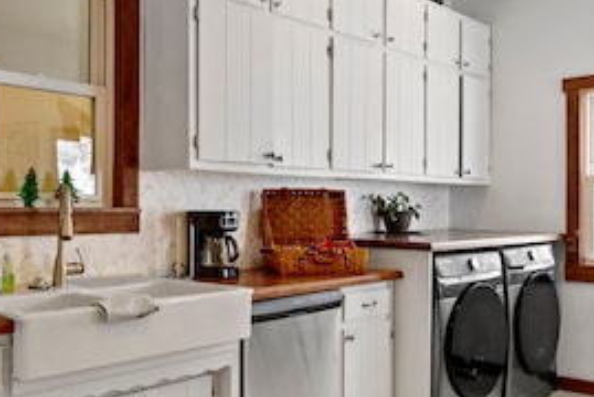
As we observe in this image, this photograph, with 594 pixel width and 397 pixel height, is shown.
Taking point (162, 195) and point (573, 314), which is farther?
point (573, 314)

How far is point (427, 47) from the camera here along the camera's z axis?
436 cm

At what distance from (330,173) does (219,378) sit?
1.38 meters

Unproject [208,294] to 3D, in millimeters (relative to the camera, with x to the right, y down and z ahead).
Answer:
(-331, 355, 2477)

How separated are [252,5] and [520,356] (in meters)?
2.58

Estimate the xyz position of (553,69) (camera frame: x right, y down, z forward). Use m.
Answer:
(1.75, -0.89, 4.81)

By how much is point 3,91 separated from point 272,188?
5.09 feet

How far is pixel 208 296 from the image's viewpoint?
2.45m

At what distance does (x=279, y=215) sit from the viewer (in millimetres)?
3698

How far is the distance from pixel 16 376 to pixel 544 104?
13.3 ft

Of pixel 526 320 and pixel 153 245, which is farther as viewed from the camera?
pixel 526 320

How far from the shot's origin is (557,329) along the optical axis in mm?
4592

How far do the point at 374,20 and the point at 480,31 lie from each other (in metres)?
1.35

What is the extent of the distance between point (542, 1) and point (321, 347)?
315 cm

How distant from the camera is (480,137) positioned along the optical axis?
196 inches

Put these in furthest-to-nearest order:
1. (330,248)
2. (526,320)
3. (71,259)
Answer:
(526,320)
(330,248)
(71,259)

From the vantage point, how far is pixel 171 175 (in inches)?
125

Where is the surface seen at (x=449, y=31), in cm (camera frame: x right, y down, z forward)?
(100, -110, 458)

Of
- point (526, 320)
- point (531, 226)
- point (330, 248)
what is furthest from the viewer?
point (531, 226)

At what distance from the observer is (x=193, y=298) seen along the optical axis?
239cm

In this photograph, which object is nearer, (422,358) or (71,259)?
(71,259)

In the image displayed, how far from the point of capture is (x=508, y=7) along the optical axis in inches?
198

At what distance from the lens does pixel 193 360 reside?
8.21 ft
